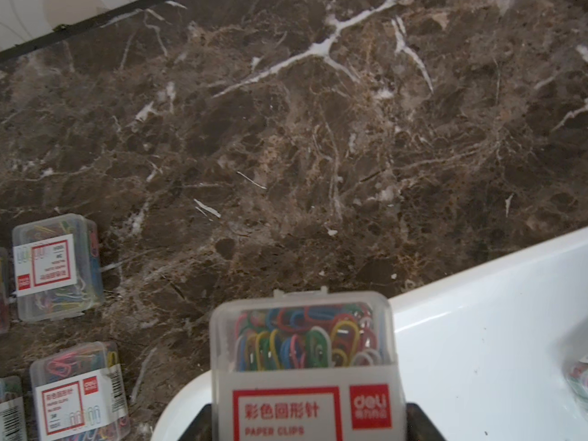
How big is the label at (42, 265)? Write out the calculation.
Actual size: about 4.6 cm
Edges: (15, 272), (74, 258)
Apparent size = sqrt((74 - 15)^2 + (272 - 258)^2) = 61 px
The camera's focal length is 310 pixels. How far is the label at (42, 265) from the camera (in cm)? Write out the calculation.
Distance from the camera = focal length * actual size / apparent size = 310 * 4.6 / 61 = 23.4 cm
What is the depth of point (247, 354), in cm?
8.5
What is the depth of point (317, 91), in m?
0.256
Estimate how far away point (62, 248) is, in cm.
22.4
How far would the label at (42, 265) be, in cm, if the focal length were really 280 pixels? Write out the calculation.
Distance from the camera = focal length * actual size / apparent size = 280 * 4.6 / 61 = 21.1 cm
